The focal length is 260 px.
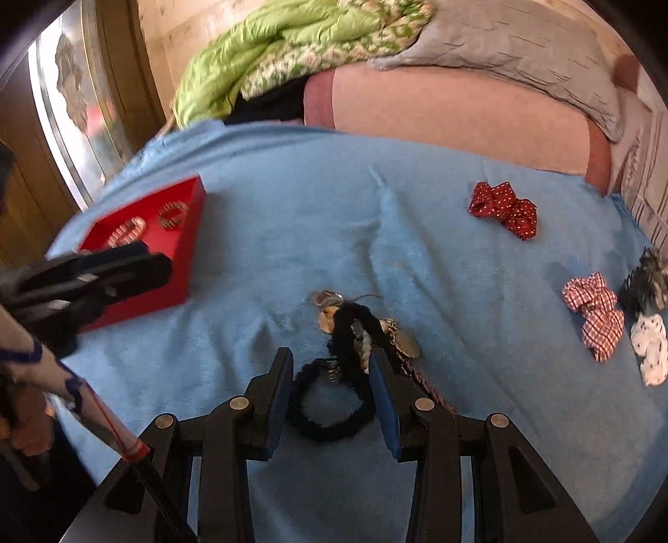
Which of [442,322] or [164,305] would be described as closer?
[442,322]

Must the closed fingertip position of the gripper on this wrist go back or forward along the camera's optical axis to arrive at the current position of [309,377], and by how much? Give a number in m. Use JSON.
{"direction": "forward", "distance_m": 0.033}

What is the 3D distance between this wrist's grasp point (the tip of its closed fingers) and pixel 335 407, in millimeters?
44

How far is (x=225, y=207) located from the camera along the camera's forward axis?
32.3 cm

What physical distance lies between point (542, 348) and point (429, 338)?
105 millimetres

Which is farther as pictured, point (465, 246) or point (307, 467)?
point (465, 246)

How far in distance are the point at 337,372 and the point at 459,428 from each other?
10.0cm

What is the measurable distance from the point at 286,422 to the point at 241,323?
89mm

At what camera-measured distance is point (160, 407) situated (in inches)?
5.83

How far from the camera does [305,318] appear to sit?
196mm

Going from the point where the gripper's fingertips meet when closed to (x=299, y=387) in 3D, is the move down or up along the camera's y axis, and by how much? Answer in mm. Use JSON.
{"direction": "down", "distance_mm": 29}

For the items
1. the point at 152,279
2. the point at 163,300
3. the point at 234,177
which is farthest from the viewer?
the point at 234,177

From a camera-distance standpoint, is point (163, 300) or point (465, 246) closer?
point (163, 300)

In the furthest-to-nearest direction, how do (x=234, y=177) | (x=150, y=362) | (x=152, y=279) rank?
1. (x=234, y=177)
2. (x=150, y=362)
3. (x=152, y=279)

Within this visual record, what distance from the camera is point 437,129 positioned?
0.43m

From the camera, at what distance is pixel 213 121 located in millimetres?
565

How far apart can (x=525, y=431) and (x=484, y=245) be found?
0.612ft

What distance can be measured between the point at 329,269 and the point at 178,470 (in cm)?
19.6

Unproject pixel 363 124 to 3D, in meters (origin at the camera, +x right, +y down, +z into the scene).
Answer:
(0.077, -0.371, 0.491)

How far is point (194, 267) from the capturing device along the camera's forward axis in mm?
250

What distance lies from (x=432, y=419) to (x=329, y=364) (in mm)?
104

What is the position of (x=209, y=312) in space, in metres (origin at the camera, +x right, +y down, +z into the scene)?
(-0.106, 0.022, 0.207)

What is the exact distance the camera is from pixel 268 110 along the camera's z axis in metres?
0.58

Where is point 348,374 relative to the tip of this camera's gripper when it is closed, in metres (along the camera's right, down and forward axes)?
(0.011, 0.017, 0.025)

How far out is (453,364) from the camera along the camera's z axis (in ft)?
0.52

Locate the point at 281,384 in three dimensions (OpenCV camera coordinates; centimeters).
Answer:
(-1.9, 3.7, 9.3)

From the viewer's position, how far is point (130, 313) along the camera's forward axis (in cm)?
20.3
